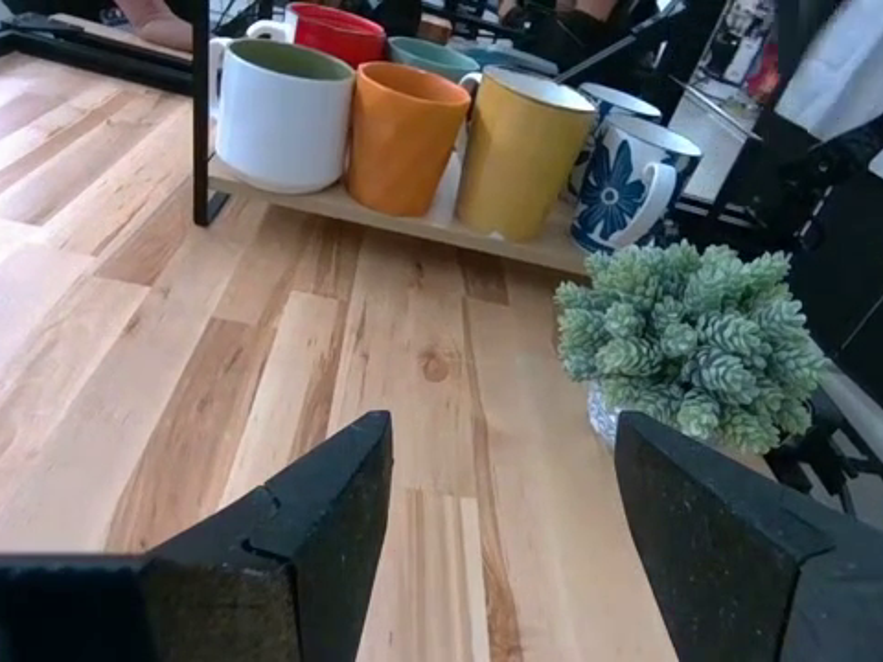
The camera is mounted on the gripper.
If I tell you to grab whichever is farther right in the image, which do you take, the orange mug @ (411, 107) or the blue-flowered mug @ (644, 159)? Answer: the blue-flowered mug
When shrinking the frame from the right edge only, which survives the crop longest, the red mug @ (350, 35) or the blue-flowered mug @ (644, 159)? Answer: the red mug
If you cropped rows off the bottom of the photo one at a time, which of the red mug @ (350, 35) or the blue-flowered mug @ (644, 159) would disappear first? Answer: the blue-flowered mug
